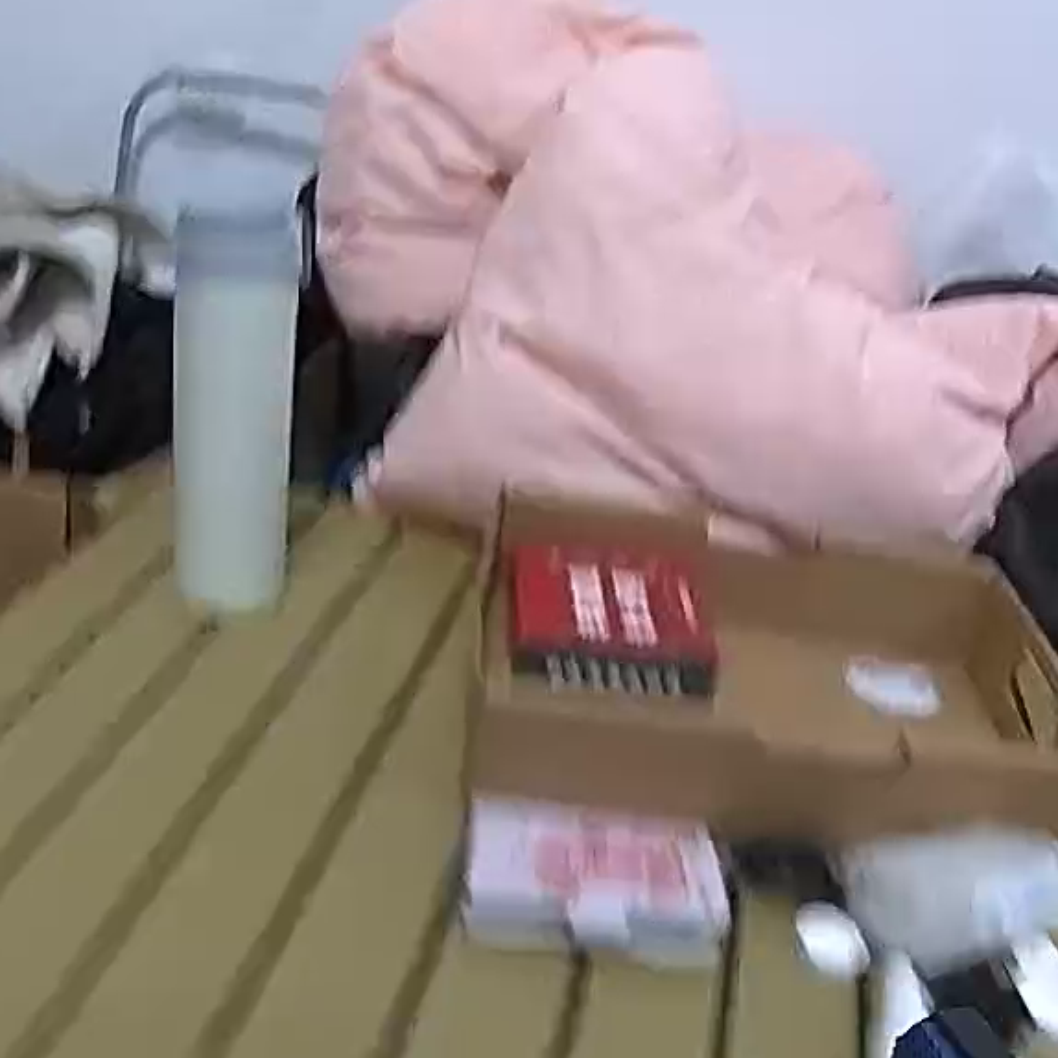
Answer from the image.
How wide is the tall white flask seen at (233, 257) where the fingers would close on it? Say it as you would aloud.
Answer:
Six centimetres
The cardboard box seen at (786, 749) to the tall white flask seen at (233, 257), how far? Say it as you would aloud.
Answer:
Thirty-four centimetres
